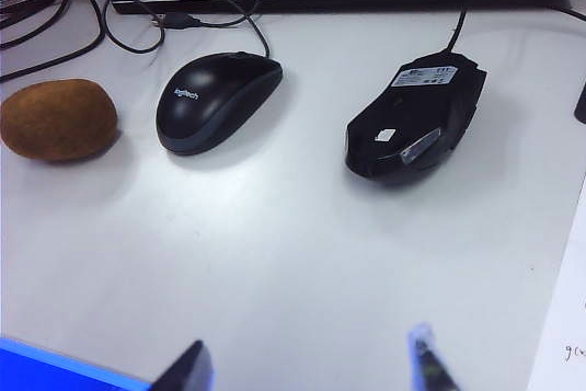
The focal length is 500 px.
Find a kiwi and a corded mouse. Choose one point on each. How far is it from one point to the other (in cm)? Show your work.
Kiwi: at (64, 118), depth ≈ 32.3 cm
Corded mouse: at (215, 93), depth ≈ 34.2 cm
Difference in the image plane ≈ 9.4 cm
Depth difference = 34.2 − 32.3 = 1.9 cm
Distance = √(difference in the image plane² + depth difference²) = √(9.4² + 1.9²) = 9.6 cm
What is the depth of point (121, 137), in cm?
36.8
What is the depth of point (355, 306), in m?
0.26
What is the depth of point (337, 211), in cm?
30.4
